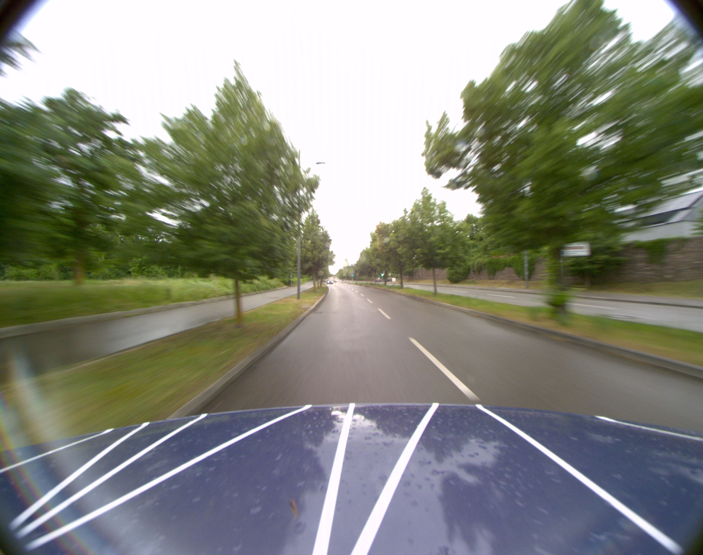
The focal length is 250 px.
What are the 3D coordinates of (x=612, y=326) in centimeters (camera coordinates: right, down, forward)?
(682, 123, 650)

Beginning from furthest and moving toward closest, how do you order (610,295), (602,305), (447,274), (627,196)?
(447,274) → (610,295) → (602,305) → (627,196)

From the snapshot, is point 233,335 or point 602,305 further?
point 602,305

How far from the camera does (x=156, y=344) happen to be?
5929 millimetres

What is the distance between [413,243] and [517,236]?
29.7 feet

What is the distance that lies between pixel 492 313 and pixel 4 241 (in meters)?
14.5

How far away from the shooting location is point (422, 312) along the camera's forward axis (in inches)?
444

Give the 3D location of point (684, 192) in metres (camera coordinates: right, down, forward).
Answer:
(5.51, -1.46, 4.11)

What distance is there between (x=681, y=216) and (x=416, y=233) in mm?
33482

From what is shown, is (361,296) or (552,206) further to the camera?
(361,296)

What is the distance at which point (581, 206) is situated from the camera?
5431 millimetres

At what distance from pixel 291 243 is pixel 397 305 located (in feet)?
25.7

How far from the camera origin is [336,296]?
22.3m

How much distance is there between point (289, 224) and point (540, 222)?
6.73 meters

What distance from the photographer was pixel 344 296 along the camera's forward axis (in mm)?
22466

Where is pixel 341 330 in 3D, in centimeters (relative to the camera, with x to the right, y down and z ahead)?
(-36, 162, 798)

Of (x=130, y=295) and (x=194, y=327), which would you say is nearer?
(x=194, y=327)

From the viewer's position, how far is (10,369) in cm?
427

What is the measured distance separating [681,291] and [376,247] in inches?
893

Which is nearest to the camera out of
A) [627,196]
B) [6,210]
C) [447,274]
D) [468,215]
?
[627,196]

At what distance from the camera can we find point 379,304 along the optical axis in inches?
567

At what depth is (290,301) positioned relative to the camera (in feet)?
54.2

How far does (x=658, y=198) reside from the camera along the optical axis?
4703 millimetres
